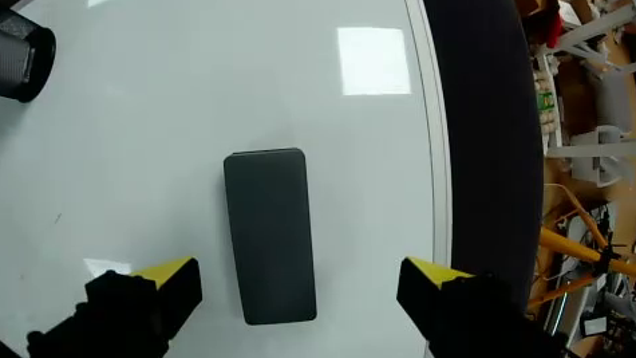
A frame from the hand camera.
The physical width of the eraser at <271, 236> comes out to 4.6 centimeters.
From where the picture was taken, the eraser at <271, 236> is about 15.9 centimeters away.
